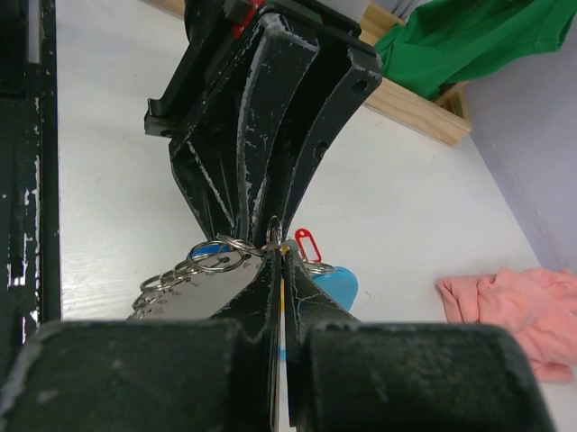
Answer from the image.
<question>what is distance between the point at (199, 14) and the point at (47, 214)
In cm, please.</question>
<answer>About 23.8 cm.</answer>
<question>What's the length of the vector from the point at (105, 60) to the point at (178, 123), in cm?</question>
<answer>About 30.4 cm.</answer>
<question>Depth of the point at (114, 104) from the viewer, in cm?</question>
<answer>About 38.1 cm.</answer>
